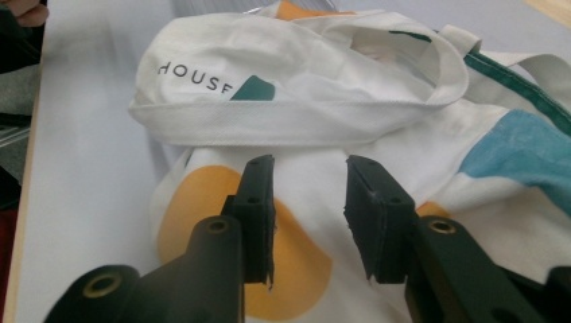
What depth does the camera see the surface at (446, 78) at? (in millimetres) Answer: 163 millimetres
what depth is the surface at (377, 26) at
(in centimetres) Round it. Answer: 19 centimetres
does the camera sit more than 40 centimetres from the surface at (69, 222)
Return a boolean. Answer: false
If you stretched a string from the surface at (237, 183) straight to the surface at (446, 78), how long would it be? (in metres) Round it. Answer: 0.13 metres
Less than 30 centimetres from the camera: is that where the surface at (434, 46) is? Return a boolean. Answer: true
